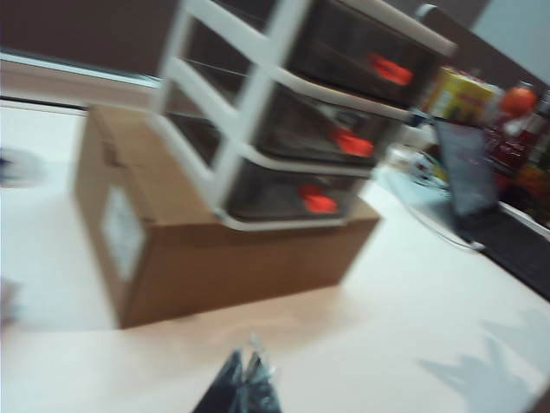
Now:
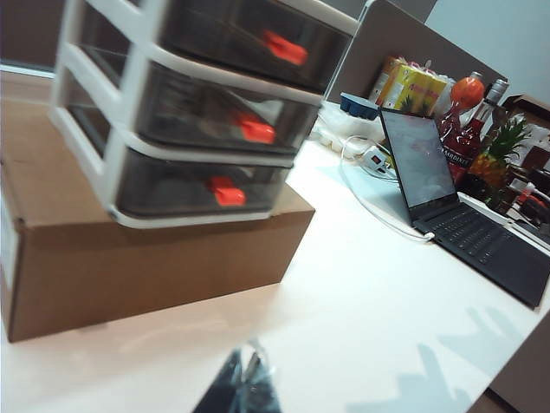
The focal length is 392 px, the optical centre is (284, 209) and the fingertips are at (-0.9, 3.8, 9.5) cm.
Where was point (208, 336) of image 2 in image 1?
[281, 332]
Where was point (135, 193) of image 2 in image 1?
[243, 198]
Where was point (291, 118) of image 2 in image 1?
[375, 131]
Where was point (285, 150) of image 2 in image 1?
[365, 161]
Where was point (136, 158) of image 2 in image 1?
[248, 167]
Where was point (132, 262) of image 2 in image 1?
[226, 261]
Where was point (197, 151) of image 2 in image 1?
[298, 162]
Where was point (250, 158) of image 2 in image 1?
[339, 169]
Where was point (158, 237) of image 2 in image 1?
[252, 239]
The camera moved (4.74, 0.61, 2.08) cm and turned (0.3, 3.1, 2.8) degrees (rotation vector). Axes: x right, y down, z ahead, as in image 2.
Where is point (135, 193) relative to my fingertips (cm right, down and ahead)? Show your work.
Match in image 1: (243, 198)
Lens distortion: small
Corrected for the turn = (243, 198) rotated by (-0.3, -3.1, -2.8) degrees = (221, 203)
Disparity in x = 221 - 135 = 86 px
Pixels from centre = 221 - 284 = -63 px
Depth = (focal length * move right - pixels from centre * move ahead) / disparity = (392 * 4.74 - (-63) * 2.08) / 86 = (1858.08 - (-131.04)) / 86 = 1989.12 / 86 = 23.1 cm
Right of the camera = (x - centre x) * depth / focal length = (135 - 284) * 23.1 / 392 = -8.8 cm
Down from the camera = (y - centre y) * depth / focal length = (193 - 209) * 23.1 / 392 = -0.9 cm
From the fingertips = (right, down, depth) - fingertips = (-8.8, -0.9, 23.1) - (-0.9, 3.8, 9.5) = (-7.9, -4.7, 13.6) cm
Would the fingertips close on that exact spot? no
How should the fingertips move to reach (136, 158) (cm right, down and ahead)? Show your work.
Match in image 1: (248, 167)
Lens distortion: small
Corrected for the turn = (248, 167) rotated by (-0.3, -3.1, -2.8) degrees = (225, 171)
Disparity in x = 225 - 136 = 89 px
Pixels from centre = 225 - 284 = -59 px
Depth = (focal length * move right - pixels from centre * move ahead) / disparity = (392 * 4.74 - (-59) * 2.08) / 89 = (1858.08 - (-122.72)) / 89 = 1980.8 / 89 = 22.3 cm
Right of the camera = (x - centre x) * depth / focal length = (136 - 284) * 22.3 / 392 = -8.4 cm
Down from the camera = (y - centre y) * depth / focal length = (158 - 209) * 22.3 / 392 = -2.9 cm
From the fingertips = (right, down, depth) - fingertips = (-8.4, -2.9, 22.3) - (-0.9, 3.8, 9.5) = (-7.5, -6.7, 12.8) cm
Would the fingertips close on that exact spot? no
